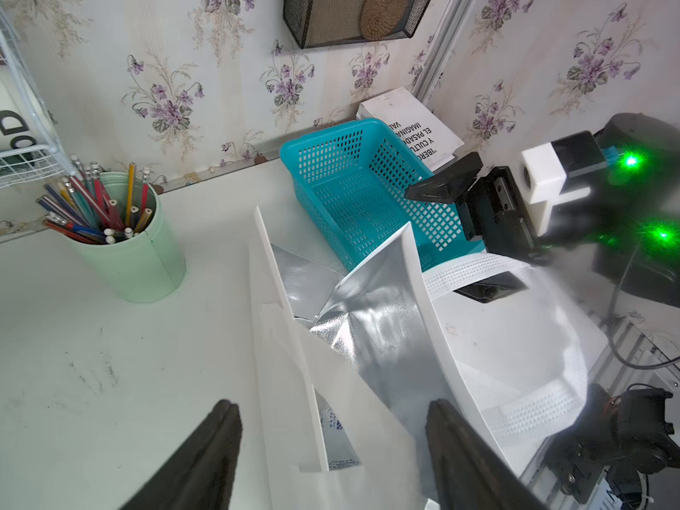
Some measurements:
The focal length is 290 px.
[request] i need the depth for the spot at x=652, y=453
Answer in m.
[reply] 0.386 metres from the camera.
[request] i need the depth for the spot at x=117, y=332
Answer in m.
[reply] 0.411 metres from the camera.
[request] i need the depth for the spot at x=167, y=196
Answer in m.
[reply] 0.532 metres from the camera.
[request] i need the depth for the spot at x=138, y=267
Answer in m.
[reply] 0.363 metres from the camera.
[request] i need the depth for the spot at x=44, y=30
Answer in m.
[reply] 0.336 metres from the camera.
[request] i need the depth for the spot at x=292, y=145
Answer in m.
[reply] 0.526 metres from the camera.
